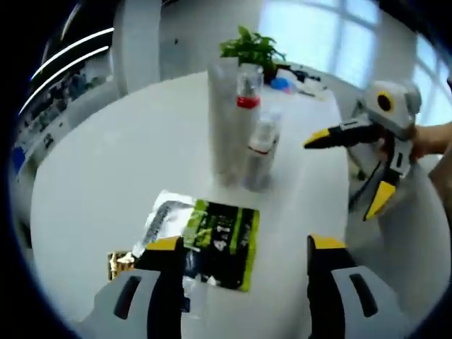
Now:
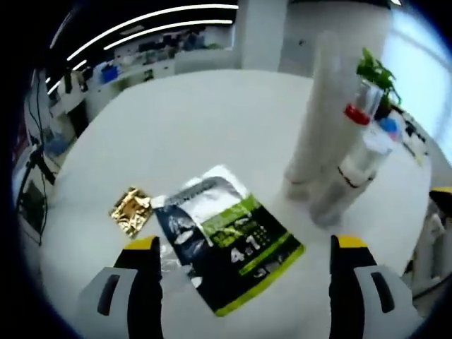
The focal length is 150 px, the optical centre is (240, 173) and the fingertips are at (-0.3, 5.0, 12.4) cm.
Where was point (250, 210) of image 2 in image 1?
[204, 210]
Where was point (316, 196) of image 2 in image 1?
[242, 173]
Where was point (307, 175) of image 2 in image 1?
[227, 162]
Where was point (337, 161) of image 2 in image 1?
[245, 142]
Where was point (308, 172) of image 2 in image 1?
[227, 160]
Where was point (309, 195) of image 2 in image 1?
[236, 175]
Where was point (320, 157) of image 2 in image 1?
[231, 145]
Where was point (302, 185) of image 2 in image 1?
[228, 170]
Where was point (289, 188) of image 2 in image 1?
[220, 178]
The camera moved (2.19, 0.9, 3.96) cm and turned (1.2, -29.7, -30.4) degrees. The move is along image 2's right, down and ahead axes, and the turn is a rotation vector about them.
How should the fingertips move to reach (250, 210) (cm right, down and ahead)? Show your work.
Match in image 1: (204, 210)
Lens distortion: too large to triangulate
Estimated depth: about 17.4 cm
Right of the camera = (x - centre x) * depth / focal length = (250 - 240) * 17.4 / 150 = 1.2 cm
Down from the camera = (y - centre y) * depth / focal length = (210 - 173) * 17.4 / 150 = 4.3 cm
From the fingertips = (right, down, depth) - fingertips = (1.2, 4.3, 17.4) - (-0.3, 5.0, 12.4) = (1.5, -0.7, 5.0) cm
Between the fingers? no
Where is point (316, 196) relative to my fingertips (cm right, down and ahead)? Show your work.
Match in image 1: (242, 173)
Lens distortion: small
With the camera's turn undone = (242, 173) rotated by (-1.2, 29.7, 30.4) degrees = (323, 200)
Shift in x = 323 - 316 = 7 px, too small to triangulate
Estimated depth: about 16.2 cm
Right of the camera: about 9.1 cm
Down from the camera: about 2.7 cm
From the fingertips = (right, down, depth) - fingertips = (9.1, 2.7, 16.2) - (-0.3, 5.0, 12.4) = (9.4, -2.3, 3.8) cm
Between the fingers? no
